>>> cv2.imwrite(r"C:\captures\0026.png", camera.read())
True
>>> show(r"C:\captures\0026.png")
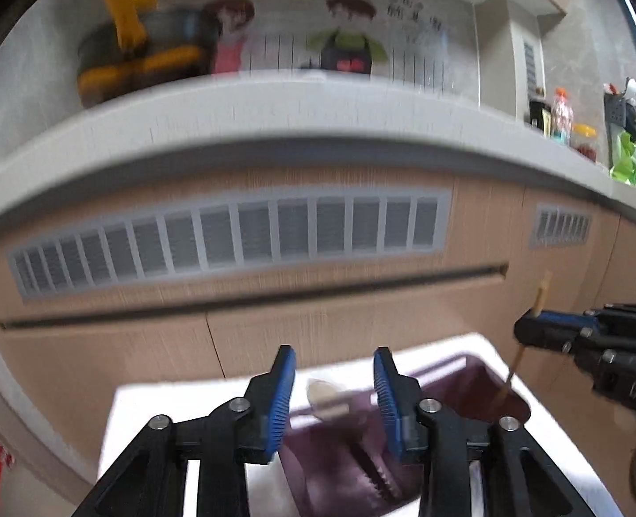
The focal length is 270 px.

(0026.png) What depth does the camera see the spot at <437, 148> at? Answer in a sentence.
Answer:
That's 10.2 inches.
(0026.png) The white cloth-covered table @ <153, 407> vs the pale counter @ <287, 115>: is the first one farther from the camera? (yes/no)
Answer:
yes
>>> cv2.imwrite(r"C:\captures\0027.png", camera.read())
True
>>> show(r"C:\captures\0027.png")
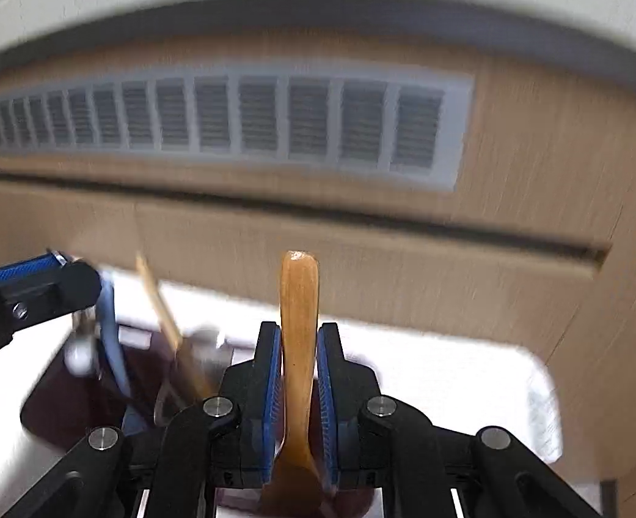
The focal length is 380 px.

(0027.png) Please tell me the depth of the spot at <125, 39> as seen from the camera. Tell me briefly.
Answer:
Looks like 9.1 inches.
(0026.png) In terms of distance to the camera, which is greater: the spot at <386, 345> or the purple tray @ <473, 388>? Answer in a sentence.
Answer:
The spot at <386, 345> is the farther one.
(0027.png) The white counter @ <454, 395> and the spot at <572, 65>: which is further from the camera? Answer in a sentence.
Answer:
I think the white counter @ <454, 395>.
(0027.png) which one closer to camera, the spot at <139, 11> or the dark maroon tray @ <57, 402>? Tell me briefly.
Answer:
the dark maroon tray @ <57, 402>
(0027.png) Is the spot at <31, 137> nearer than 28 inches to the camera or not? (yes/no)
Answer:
yes
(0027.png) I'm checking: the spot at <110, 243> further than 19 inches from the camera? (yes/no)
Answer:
no
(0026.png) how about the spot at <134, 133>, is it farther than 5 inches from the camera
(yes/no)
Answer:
yes
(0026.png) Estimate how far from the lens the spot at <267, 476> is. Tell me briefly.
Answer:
Roughly 7.5 inches from the viewpoint.
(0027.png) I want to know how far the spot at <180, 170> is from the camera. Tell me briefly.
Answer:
About 11.7 inches from the camera.
